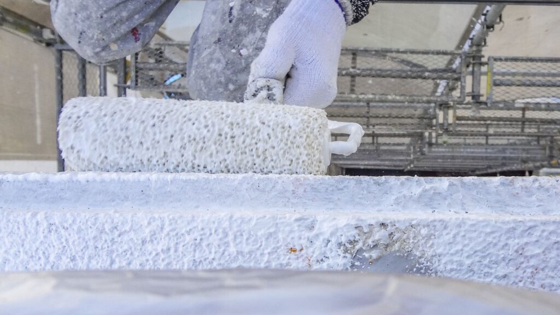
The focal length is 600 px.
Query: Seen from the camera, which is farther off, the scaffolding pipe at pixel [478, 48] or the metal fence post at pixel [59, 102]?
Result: scaffolding pipe
